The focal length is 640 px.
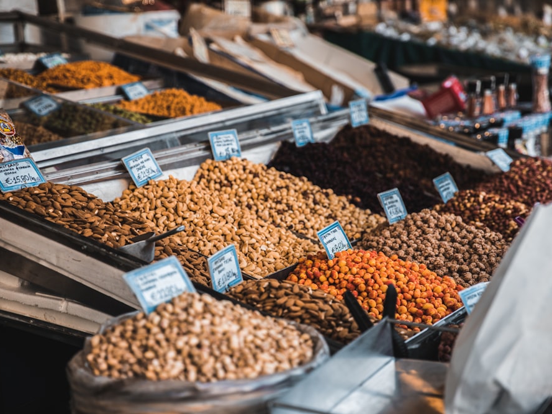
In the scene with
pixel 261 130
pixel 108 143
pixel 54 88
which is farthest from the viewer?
pixel 54 88

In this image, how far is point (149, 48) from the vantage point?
4.25 metres

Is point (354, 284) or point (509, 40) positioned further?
point (509, 40)

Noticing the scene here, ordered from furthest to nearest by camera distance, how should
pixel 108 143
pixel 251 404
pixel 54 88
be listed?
pixel 54 88, pixel 108 143, pixel 251 404

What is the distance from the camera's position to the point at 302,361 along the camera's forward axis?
1416 mm

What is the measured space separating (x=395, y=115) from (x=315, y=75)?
4.73 feet

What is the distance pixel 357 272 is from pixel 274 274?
0.27m

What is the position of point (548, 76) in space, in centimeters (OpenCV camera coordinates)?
(235, -113, 553)

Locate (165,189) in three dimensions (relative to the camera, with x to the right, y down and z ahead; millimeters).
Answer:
(-437, -71, 2554)

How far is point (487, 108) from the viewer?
4.23 metres

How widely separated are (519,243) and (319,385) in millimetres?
505

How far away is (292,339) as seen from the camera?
1479mm

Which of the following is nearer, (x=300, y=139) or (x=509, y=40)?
(x=300, y=139)

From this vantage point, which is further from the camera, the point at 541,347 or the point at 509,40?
the point at 509,40

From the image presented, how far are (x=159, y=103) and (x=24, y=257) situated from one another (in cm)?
183

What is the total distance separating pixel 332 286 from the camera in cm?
208

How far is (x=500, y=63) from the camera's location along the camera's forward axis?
6.11 meters

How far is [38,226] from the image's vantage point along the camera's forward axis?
193cm

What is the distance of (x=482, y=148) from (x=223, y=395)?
8.50 feet

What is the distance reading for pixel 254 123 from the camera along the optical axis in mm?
3246

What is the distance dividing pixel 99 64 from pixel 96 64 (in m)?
0.03

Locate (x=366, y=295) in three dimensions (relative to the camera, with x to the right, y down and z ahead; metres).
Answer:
(0.28, 0.28, 2.02)

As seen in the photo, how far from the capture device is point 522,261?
129cm
